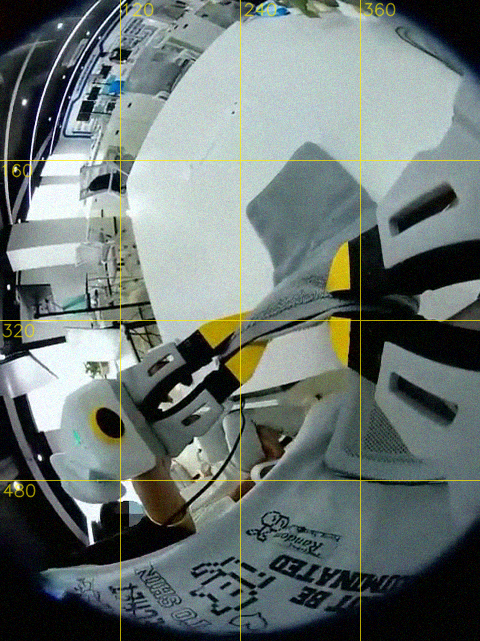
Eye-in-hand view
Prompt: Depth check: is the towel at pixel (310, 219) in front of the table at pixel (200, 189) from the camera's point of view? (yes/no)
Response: Yes

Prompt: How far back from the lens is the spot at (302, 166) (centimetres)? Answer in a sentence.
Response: In this image, the depth of the spot at (302, 166) is roughly 27.9 centimetres.

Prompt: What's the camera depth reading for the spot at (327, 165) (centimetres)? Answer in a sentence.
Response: From where the picture was taken, the spot at (327, 165) is about 25.0 centimetres away.

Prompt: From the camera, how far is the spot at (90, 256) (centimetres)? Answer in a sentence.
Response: Relative to the camera, the spot at (90, 256) sits at a depth of 276.5 centimetres.

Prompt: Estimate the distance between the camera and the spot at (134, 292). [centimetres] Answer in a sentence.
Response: By my estimate, the spot at (134, 292) is 311.4 centimetres from the camera.

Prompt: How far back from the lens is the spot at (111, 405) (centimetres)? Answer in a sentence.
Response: The spot at (111, 405) lies at roughly 11.6 centimetres from the camera.

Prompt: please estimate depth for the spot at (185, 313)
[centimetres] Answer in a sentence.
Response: The spot at (185, 313) has a depth from the camera of 60.1 centimetres.

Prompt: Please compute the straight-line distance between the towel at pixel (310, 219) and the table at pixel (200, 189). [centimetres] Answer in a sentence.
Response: From the towel at pixel (310, 219) to the table at pixel (200, 189) it is 32.1 centimetres.

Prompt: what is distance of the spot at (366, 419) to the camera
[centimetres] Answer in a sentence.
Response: The spot at (366, 419) appears at a camera distance of 19.6 centimetres.

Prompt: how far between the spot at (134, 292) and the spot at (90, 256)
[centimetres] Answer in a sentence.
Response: The distance from the spot at (134, 292) to the spot at (90, 256) is 98.5 centimetres.

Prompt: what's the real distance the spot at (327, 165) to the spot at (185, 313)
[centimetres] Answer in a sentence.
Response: Between the spot at (327, 165) and the spot at (185, 313), the distance is 51.0 centimetres.

